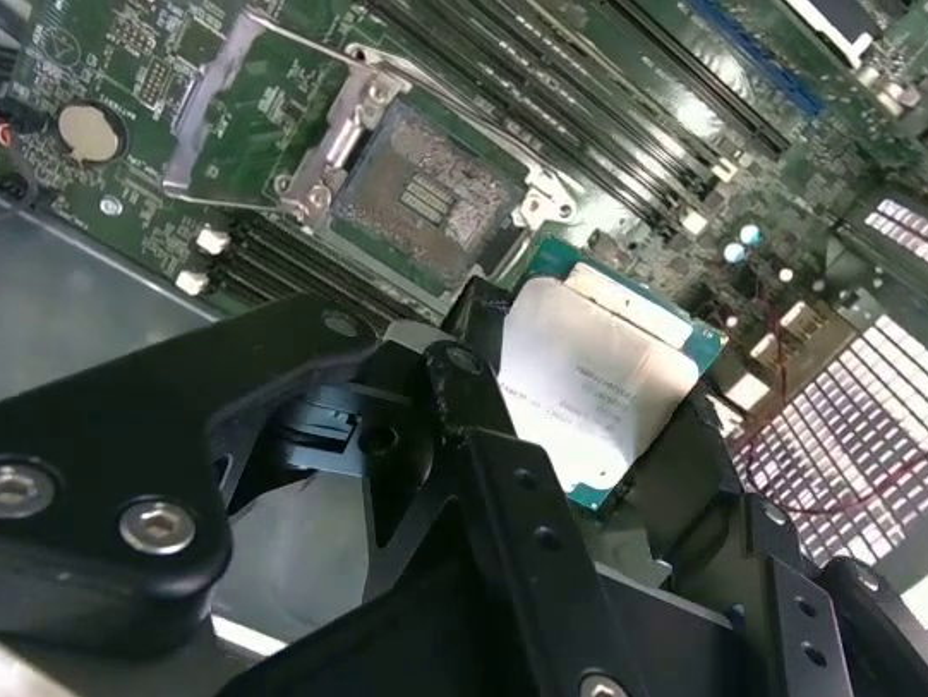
The breadth of the open cpu socket is about 7.7 cm.
Tip to tip, the open cpu socket measures about 13.1 cm.
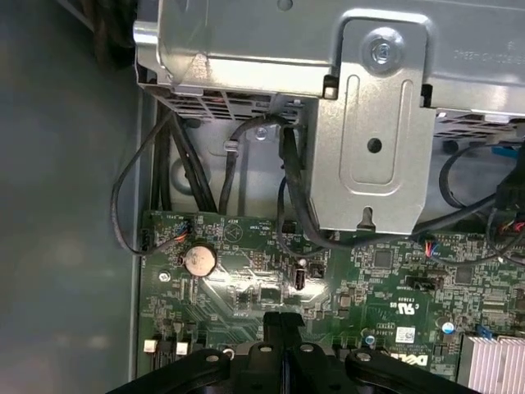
The breadth of the round silver battery is about 2.1 cm.
